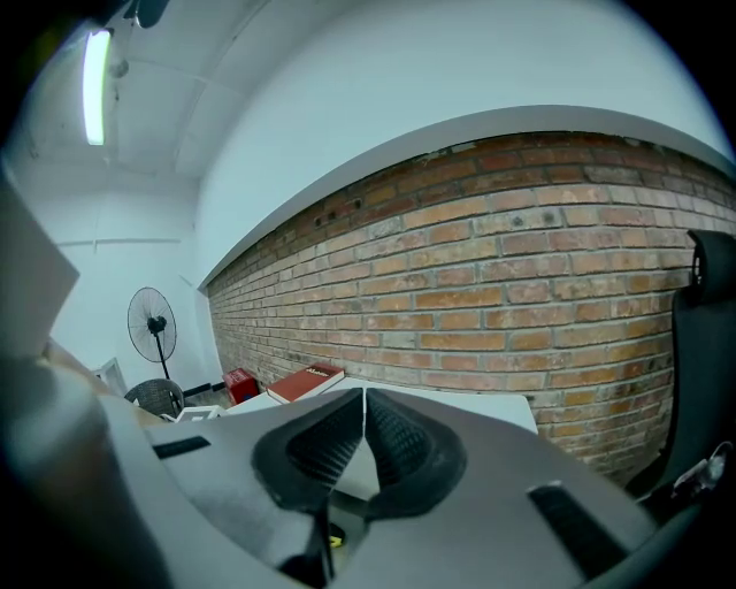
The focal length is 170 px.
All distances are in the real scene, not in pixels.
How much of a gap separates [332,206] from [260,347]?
3.156 ft

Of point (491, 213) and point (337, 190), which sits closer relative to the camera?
point (491, 213)

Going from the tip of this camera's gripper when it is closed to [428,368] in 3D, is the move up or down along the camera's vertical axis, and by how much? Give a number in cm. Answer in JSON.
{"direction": "down", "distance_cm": 15.7}

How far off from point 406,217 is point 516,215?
0.943 ft

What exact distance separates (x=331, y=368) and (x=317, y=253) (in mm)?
447

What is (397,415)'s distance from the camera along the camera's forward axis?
7.3cm

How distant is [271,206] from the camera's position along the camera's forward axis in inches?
22.65

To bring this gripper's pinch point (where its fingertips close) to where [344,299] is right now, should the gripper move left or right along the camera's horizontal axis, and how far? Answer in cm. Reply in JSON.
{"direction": "left", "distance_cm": 7.6}

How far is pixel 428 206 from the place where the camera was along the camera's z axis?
430 millimetres

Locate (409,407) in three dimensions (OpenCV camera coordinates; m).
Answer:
(0.021, 0.057, 0.078)

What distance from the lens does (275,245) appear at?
0.807m

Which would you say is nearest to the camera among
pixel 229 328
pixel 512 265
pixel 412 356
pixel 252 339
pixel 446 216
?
pixel 512 265

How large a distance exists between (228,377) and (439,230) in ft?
5.388

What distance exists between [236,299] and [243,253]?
38.4cm

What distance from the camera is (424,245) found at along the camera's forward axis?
447 millimetres

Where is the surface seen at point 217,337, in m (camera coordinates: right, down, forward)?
(-1.794, 0.498, 1.665)

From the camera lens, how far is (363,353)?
0.576 metres

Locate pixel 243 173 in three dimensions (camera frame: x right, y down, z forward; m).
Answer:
(-0.705, -0.694, 0.732)

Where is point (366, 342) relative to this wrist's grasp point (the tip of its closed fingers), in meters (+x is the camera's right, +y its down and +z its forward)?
(0.000, 0.101, 0.461)

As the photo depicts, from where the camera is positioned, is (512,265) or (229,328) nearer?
(512,265)

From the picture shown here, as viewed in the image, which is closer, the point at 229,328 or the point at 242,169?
the point at 242,169

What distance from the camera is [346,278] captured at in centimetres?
58.9

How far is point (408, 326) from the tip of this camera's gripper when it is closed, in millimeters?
403

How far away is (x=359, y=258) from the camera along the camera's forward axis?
55.7 centimetres

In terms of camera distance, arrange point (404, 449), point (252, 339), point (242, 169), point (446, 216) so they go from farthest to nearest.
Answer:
1. point (252, 339)
2. point (242, 169)
3. point (446, 216)
4. point (404, 449)

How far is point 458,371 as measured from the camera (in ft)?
1.386

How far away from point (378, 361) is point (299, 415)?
51.2 cm
